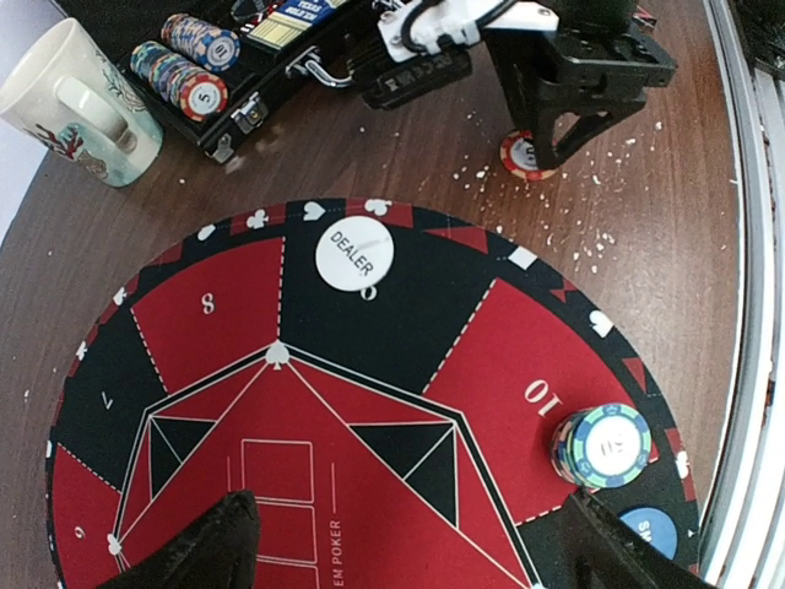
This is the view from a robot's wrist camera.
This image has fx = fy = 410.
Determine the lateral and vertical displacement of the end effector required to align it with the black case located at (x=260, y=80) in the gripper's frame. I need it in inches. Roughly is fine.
4 inches left, 5 inches up
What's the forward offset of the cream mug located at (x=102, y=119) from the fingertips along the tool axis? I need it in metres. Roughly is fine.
0.16 metres
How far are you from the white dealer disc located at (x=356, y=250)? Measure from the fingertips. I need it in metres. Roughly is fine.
0.17 metres
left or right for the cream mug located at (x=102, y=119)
Left
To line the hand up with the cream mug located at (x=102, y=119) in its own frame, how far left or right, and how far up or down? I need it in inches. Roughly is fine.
8 inches left, 4 inches up
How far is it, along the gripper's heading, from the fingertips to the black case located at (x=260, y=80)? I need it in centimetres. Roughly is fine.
24 centimetres
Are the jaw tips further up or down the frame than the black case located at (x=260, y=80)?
Down
